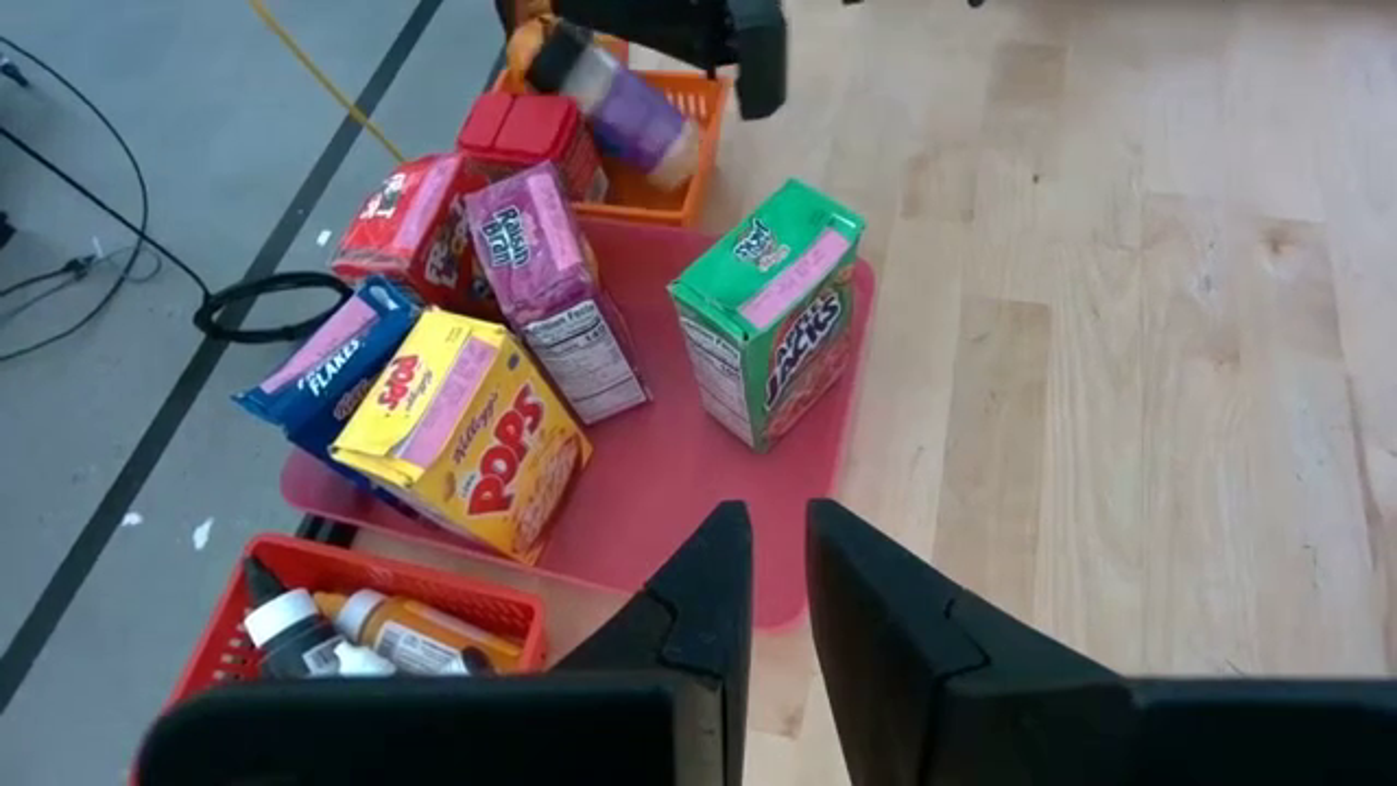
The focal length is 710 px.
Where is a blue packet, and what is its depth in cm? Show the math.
Position in the image: (321, 376)
Edges: (314, 453), (418, 307)
Size in pixels = √((418 - 314)² + (453 - 307)²) = 179 px
Real size ≈ 7.2 cm
Distance from the camera = focal length · real size / size in pixels = 710 · 7.2 / 179 = 28.6 cm
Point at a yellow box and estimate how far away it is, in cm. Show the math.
Position in the image: (463, 426)
Edges: (426, 514), (525, 351)
Size in pixels = √((525 - 426)² + (514 - 351)²) = 191 px
Real size ≈ 7.5 cm
Distance from the camera = focal length · real size / size in pixels = 710 · 7.5 / 191 = 27.9 cm
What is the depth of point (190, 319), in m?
1.530
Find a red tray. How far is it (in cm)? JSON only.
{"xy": [221, 634], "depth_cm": 31.4}
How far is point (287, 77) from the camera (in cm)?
190.0
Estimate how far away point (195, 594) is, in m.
1.242
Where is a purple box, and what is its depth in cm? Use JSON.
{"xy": [546, 284], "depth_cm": 28.6}
